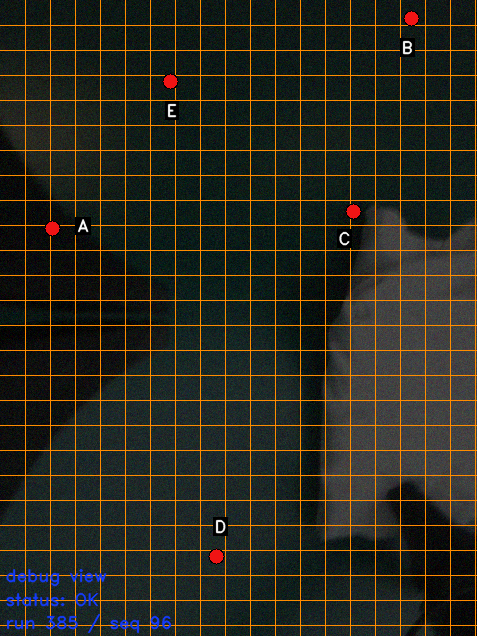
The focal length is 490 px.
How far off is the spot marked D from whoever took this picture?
Roughly 13.7 inches from the viewpoint.
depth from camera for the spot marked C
It's 15.8 inches away.
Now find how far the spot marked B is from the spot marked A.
I get 18.4 inches.
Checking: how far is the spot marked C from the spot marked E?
About 6.7 inches apart.
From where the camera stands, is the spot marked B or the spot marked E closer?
The spot marked E is the nearer one.
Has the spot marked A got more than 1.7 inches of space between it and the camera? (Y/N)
Y.
